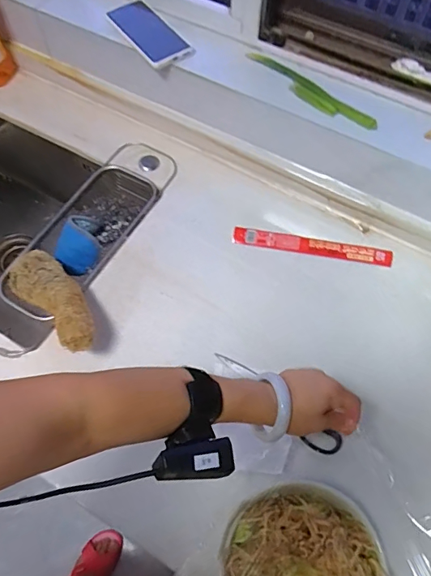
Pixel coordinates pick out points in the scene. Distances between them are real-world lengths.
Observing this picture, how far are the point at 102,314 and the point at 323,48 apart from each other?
1.787 ft

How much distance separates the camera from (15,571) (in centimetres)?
115.8

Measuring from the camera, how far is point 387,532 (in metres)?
0.57

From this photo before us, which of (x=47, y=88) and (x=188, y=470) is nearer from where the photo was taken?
(x=188, y=470)

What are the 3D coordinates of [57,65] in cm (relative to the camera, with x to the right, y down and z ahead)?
(-29.2, -41.0, 83.9)

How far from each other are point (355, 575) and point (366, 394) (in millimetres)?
242

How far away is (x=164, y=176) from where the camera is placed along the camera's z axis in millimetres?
788

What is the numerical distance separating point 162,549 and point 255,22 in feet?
3.95

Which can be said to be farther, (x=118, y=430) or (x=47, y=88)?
(x=47, y=88)

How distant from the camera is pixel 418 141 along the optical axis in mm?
654

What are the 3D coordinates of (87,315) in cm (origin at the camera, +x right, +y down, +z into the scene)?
(-16.7, 3.7, 59.6)

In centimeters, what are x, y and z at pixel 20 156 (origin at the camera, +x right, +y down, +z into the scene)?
(-42.9, -29.0, 100.2)

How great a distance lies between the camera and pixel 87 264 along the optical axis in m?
0.72

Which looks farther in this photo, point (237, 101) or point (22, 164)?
point (22, 164)

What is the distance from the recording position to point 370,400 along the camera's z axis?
0.65 metres

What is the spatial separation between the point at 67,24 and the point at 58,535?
1.20 m

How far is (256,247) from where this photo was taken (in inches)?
28.58

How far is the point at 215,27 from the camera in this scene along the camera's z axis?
2.448 feet

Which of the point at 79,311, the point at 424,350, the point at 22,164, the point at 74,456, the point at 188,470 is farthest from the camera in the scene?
the point at 22,164

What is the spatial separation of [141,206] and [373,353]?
17.69 inches

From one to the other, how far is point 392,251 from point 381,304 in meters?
0.09

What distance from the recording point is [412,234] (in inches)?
28.40

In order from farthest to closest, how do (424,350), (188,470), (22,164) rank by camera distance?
1. (22,164)
2. (424,350)
3. (188,470)
